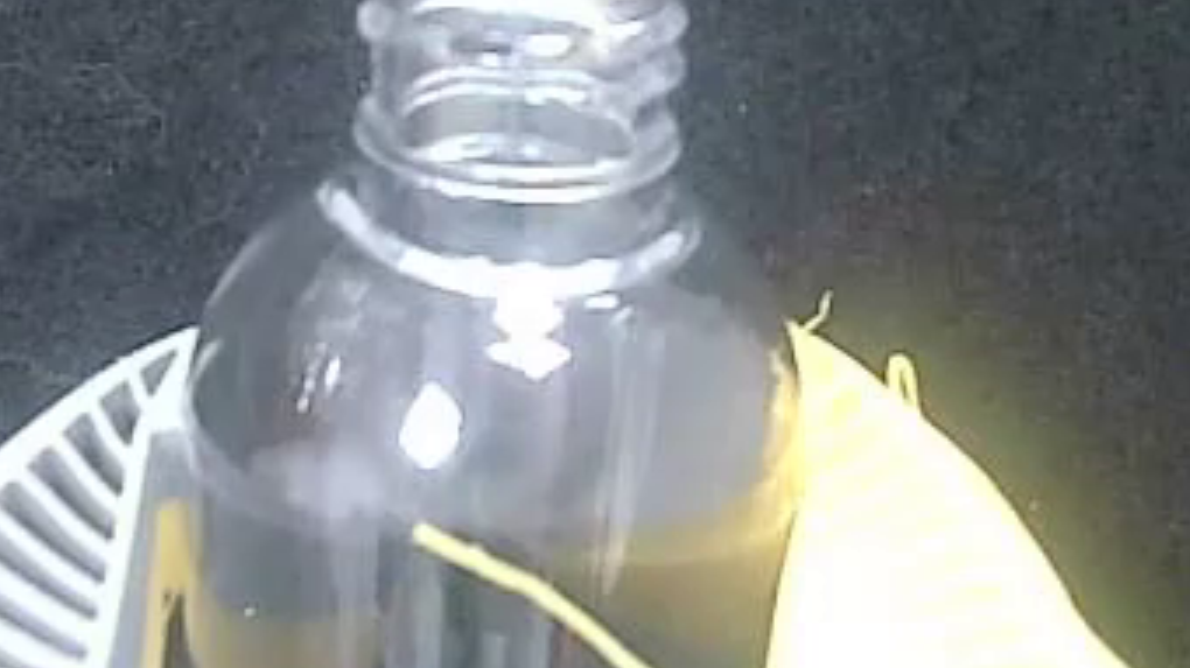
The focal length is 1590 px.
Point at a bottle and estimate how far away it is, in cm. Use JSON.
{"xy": [491, 340], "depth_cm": 10.4}
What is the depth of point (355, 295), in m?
0.108
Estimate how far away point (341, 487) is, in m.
0.102
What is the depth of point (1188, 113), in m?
0.204
